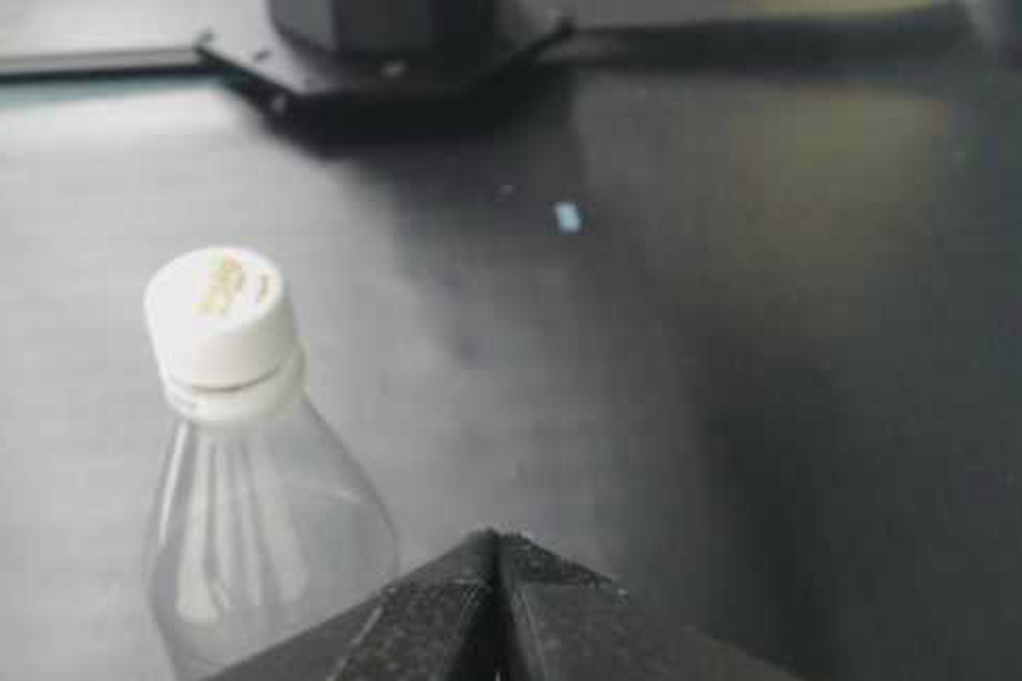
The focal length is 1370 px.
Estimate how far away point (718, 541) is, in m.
0.520
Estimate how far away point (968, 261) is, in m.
0.637
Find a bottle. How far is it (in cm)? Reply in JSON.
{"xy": [272, 534], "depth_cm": 40.7}
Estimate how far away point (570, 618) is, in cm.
11.8
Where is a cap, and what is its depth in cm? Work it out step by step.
Location: (215, 305)
Edge pixels: (201, 248), (240, 399)
Apparent size = sqrt((240 - 201)^2 + (399 - 248)^2) = 156 px
Physical size: about 3.9 cm
Distance from the camera = focal length * physical size / apparent size = 1370 * 3.9 / 156 = 34.2 cm
